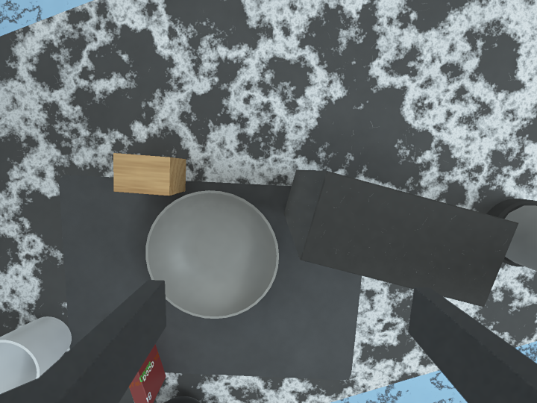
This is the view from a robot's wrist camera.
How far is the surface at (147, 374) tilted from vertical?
0 degrees
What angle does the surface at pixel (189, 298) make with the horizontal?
56 degrees
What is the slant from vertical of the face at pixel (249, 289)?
41 degrees
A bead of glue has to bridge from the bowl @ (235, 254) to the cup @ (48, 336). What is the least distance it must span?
17 centimeters
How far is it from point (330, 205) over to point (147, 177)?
21 centimeters
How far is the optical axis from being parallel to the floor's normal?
8 degrees
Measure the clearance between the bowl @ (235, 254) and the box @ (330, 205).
2 centimeters
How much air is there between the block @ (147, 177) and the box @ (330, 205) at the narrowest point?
14 centimeters
